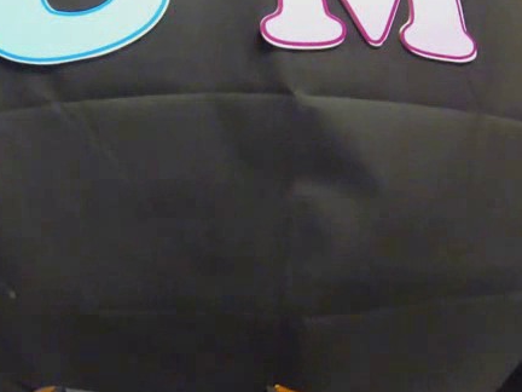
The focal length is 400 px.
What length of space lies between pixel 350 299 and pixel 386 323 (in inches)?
3.36

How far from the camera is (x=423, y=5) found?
0.42 metres

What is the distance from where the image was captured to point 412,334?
1.857 ft

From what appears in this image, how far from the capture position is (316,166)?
1.537 ft

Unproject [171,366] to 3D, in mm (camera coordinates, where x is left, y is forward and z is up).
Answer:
(127, 536, -294)

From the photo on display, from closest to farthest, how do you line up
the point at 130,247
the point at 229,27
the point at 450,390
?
the point at 229,27 → the point at 130,247 → the point at 450,390

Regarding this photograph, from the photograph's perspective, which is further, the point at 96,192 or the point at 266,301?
the point at 266,301

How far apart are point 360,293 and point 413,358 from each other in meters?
0.20

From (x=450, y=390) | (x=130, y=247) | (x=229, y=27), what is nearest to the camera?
(x=229, y=27)

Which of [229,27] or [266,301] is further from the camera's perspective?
[266,301]

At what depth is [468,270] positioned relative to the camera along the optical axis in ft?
1.79

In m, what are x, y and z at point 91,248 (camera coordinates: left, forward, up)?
(0.214, 0.465, -0.075)

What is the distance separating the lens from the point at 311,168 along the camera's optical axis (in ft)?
1.54

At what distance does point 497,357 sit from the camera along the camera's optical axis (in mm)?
627

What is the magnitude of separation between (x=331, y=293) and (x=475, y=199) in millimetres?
260

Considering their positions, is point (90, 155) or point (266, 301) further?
point (266, 301)

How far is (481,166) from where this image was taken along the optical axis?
1.633 ft

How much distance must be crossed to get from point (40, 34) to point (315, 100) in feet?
1.07

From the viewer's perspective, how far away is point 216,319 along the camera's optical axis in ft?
1.70

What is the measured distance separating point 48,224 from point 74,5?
0.32 metres

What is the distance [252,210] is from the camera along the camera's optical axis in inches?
18.75

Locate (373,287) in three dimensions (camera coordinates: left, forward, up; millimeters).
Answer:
(-164, 530, -140)

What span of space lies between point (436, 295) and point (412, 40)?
0.41 m
